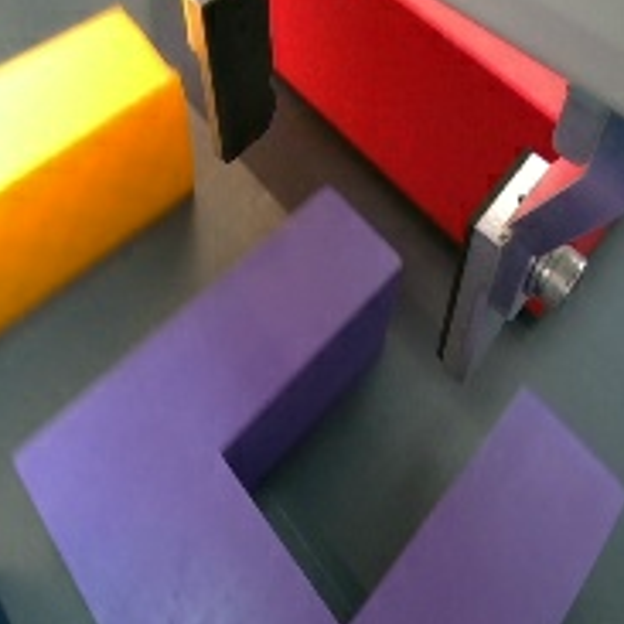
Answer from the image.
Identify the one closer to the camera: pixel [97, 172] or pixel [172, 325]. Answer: pixel [172, 325]
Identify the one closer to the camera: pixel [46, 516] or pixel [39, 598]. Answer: pixel [46, 516]
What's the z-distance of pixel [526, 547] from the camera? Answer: 11.4cm
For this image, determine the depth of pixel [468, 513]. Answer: 11.7cm
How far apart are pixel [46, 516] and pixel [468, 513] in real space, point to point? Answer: 9.1cm
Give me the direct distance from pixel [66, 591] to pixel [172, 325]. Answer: 5.7cm
